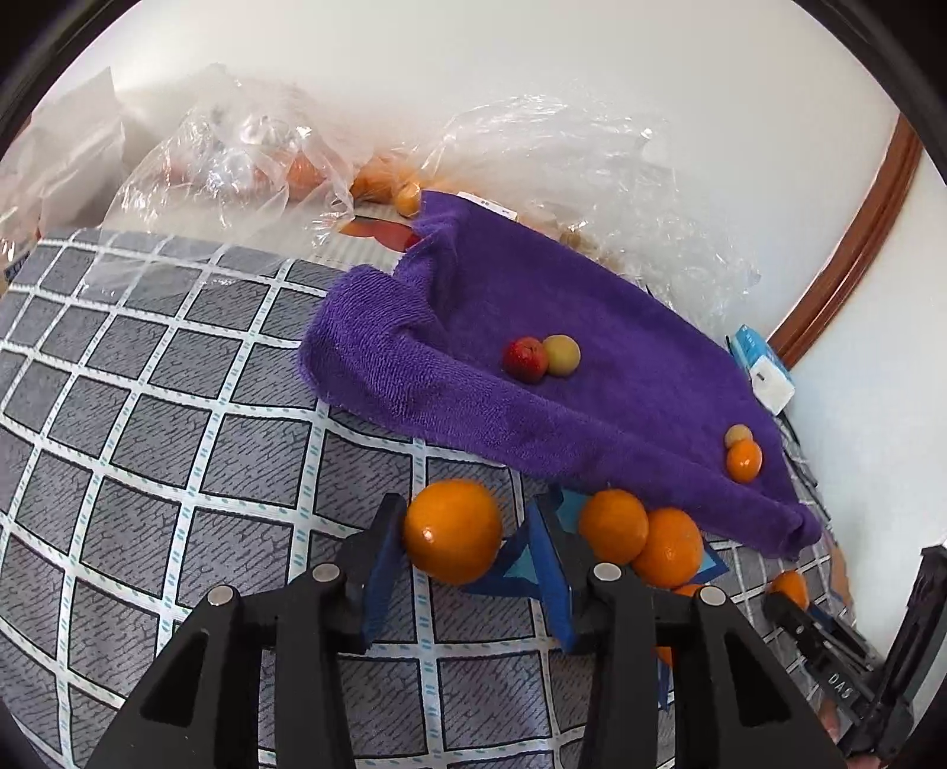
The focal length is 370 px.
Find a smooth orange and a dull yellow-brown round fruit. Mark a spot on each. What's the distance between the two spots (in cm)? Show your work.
Smooth orange: at (451, 535), depth ≈ 9.9 cm
Dull yellow-brown round fruit: at (563, 354), depth ≈ 19.3 cm
Gap across the image ≈ 8.7 cm
Depth gap = 19.3 − 9.9 = 9.4 cm
Total distance = √(gap across the image² + depth gap²) = √(8.7² + 9.4²) = 12.8 cm
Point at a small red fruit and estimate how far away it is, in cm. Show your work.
Position in the image: (524, 359)
Opposite edges: (505, 349), (547, 368)
Span in the image = √((547 − 505)² + (368 − 349)²) = 46 px
Real span ≈ 2.3 cm
Distance from the camera = focal length × real span / span in the image = 370 × 2.3 / 46 = 18.5 cm
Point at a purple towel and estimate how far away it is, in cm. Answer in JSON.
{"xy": [406, 348], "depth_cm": 12.2}
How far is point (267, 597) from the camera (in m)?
0.07
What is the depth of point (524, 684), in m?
0.10
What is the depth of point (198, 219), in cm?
15.1
